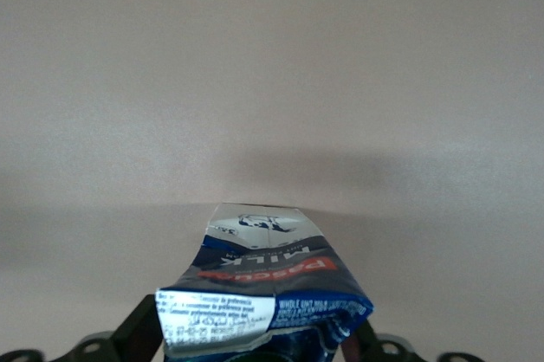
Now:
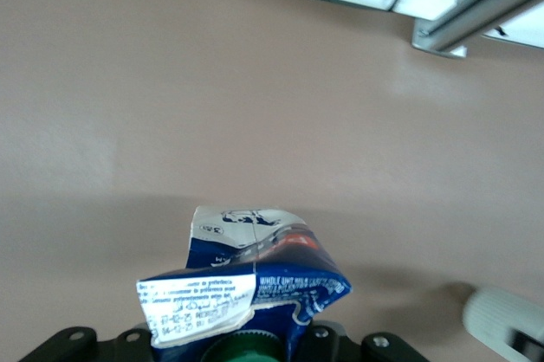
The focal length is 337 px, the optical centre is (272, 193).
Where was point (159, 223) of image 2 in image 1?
[434, 296]
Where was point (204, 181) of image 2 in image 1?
[491, 237]
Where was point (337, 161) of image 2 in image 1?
out of view
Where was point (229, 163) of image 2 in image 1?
[523, 210]
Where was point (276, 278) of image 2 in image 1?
moved
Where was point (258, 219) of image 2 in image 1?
moved
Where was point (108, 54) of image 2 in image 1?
[368, 72]
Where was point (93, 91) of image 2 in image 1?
[350, 125]
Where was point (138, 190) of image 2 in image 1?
[407, 255]
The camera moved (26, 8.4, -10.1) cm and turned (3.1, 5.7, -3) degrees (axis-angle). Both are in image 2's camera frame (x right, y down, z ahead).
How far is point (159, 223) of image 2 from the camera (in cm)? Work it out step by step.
In image 1: (434, 296)
Lens distortion: small
Without the rotation = (434, 296) rotated by (-3.1, -5.7, 3) degrees = (391, 319)
Shift in x = 391 - 159 = 232 px
Pixels from centre = 391 - 272 = 119 px
Depth = (focal length * move right - pixels from centre * move ahead) / shift = (337 * 26 - 119 * (-10.1)) / 232 = (8762 - (-1201.9)) / 232 = 9963.9 / 232 = 42.9 cm
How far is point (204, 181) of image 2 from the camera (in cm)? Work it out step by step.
In image 1: (491, 237)
Lens distortion: small
Without the rotation = (491, 237) rotated by (-3.1, -5.7, 3) degrees = (445, 263)
Shift in x = 445 - 204 = 241 px
Pixels from centre = 445 - 272 = 173 px
Depth = (focal length * move right - pixels from centre * move ahead) / shift = (337 * 26 - 173 * (-10.1)) / 241 = (8762 - (-1747.3)) / 241 = 10509.3 / 241 = 43.6 cm
